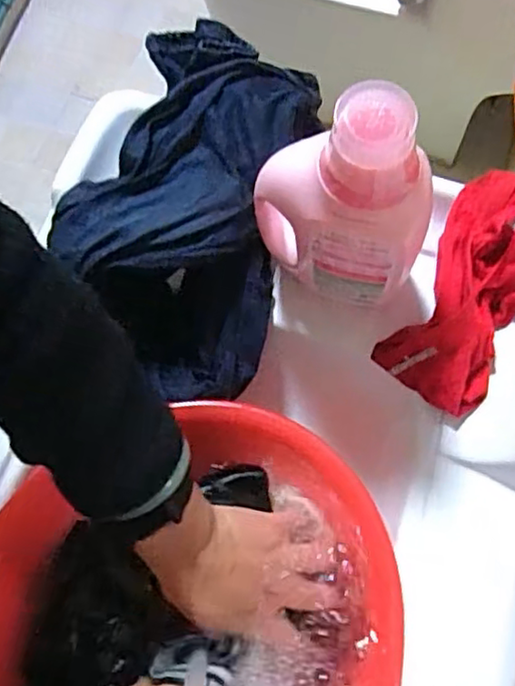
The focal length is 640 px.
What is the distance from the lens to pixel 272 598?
51.0cm

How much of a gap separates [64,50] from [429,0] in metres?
0.856

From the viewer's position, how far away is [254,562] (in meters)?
0.503

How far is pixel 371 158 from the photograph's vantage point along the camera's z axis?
12.73 inches

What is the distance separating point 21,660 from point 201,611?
0.152 m

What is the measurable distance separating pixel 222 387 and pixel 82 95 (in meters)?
1.131

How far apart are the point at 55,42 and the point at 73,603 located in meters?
1.268

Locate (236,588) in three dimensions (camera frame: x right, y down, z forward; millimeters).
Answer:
(-11, 176, 498)

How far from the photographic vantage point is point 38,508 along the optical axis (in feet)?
1.911

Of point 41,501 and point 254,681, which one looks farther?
point 41,501

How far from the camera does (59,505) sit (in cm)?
58.5

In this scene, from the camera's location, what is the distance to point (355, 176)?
0.340 meters

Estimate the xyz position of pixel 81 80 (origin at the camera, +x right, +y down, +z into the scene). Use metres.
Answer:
(-0.387, -0.593, 1.420)

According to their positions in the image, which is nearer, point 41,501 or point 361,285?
point 361,285

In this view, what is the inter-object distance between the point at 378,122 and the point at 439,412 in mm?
282

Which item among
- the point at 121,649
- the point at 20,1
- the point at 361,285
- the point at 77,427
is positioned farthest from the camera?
the point at 20,1

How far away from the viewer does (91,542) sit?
1.888 ft

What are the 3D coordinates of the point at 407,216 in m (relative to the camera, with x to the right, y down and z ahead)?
(0.090, -0.076, 0.366)

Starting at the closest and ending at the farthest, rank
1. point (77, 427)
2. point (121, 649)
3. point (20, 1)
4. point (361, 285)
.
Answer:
point (77, 427) < point (361, 285) < point (121, 649) < point (20, 1)

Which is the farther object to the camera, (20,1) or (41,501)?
(20,1)

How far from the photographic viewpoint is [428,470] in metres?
0.529

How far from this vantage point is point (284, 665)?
50.1 centimetres

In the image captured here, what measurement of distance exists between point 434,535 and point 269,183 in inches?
12.46
